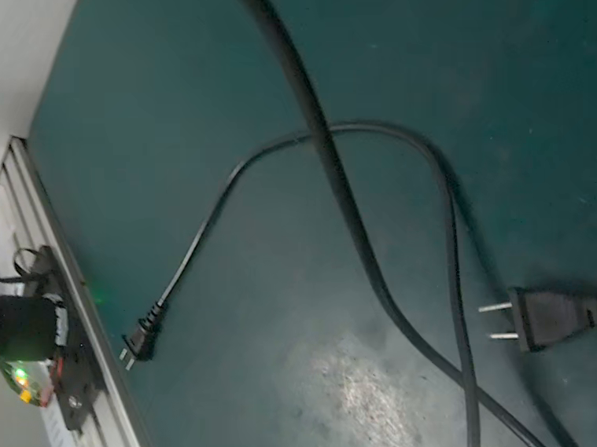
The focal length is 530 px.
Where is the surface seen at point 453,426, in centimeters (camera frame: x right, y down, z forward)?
(7.1, 9.2, 27.1)

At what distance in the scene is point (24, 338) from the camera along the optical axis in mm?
474

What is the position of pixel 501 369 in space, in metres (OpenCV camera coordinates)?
(0.089, 0.063, 0.263)

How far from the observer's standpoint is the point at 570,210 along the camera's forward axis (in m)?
0.257

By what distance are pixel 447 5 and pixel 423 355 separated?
17.4 centimetres

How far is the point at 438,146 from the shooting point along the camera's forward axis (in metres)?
0.300

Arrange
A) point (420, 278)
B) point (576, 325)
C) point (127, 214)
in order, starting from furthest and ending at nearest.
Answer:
1. point (127, 214)
2. point (420, 278)
3. point (576, 325)

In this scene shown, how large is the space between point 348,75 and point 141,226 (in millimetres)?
229

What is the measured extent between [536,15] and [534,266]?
0.365 ft

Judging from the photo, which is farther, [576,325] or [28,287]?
[28,287]

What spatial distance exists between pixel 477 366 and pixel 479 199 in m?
0.075

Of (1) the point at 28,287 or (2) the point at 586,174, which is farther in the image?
(1) the point at 28,287

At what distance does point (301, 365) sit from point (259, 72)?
199 millimetres

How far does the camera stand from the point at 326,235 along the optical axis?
336 mm

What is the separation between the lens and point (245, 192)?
15.22 inches

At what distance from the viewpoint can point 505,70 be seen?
285mm

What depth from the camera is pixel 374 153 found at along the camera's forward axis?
323mm

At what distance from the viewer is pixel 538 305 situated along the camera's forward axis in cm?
25.0

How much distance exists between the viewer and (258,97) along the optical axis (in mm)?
394

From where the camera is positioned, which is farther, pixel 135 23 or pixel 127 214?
pixel 135 23

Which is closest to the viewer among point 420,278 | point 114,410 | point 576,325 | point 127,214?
point 576,325

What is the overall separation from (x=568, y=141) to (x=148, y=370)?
0.332m

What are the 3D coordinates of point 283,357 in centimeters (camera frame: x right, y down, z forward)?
(-1.2, 8.1, 34.2)
